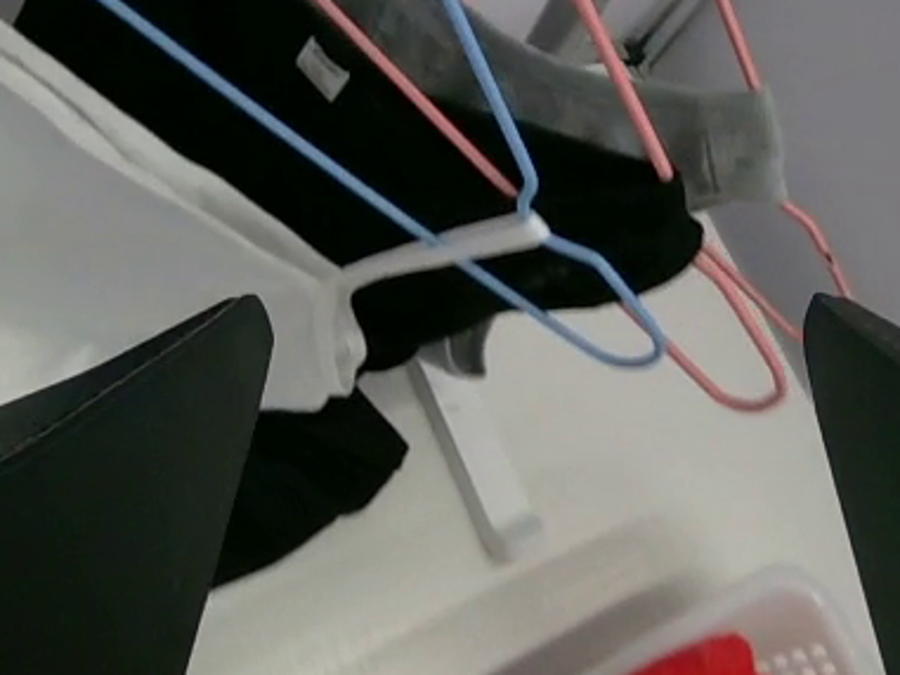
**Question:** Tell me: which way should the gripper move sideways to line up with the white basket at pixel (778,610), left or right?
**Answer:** right

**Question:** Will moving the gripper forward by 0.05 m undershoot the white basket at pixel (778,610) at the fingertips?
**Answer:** yep

